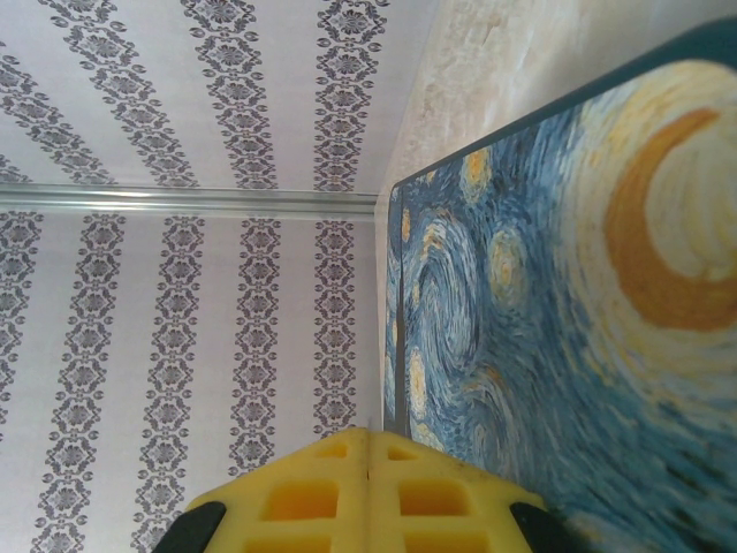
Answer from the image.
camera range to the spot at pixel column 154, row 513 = 681 millimeters
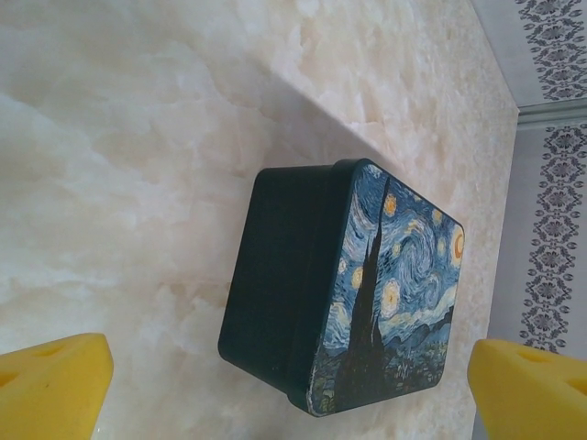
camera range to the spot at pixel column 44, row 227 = 148 millimeters
